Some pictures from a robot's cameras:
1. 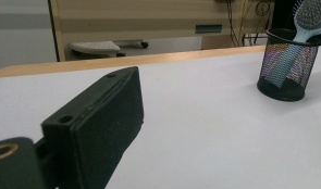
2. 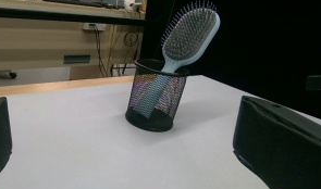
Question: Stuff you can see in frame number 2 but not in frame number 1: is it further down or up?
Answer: Up

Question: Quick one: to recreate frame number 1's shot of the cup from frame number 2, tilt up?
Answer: No

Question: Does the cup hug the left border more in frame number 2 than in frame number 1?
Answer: Yes

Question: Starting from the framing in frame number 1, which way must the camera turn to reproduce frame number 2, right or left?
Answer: Right

